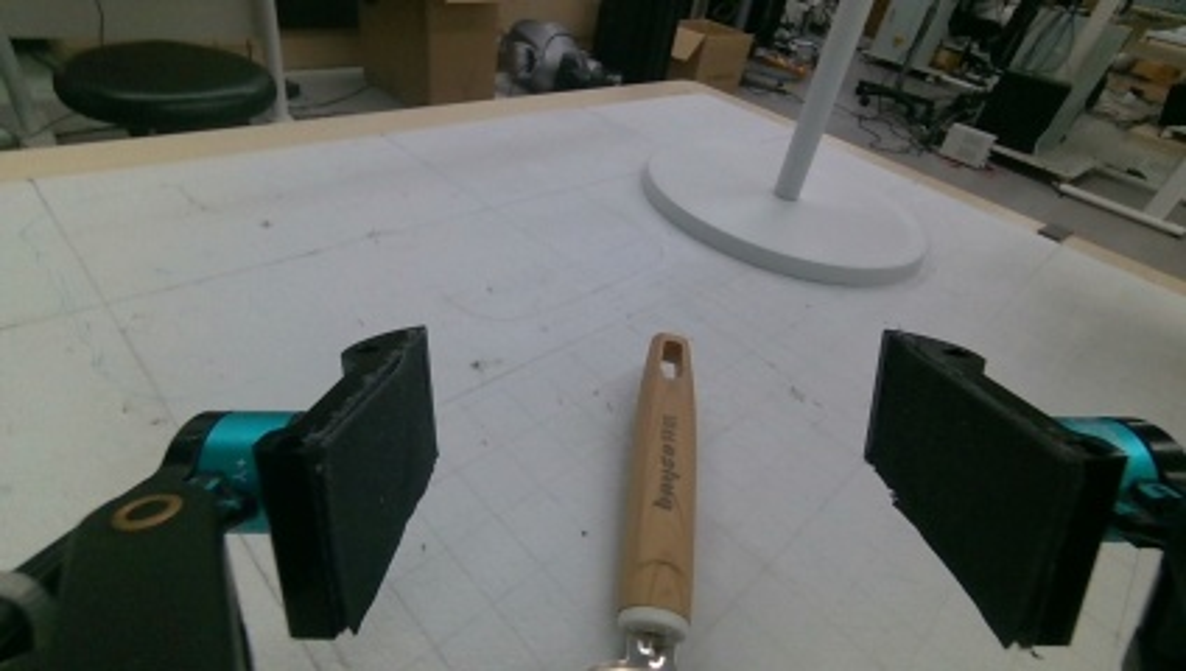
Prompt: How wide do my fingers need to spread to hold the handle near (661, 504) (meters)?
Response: roughly 0.021m

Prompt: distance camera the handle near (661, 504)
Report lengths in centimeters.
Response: roughly 19.3cm

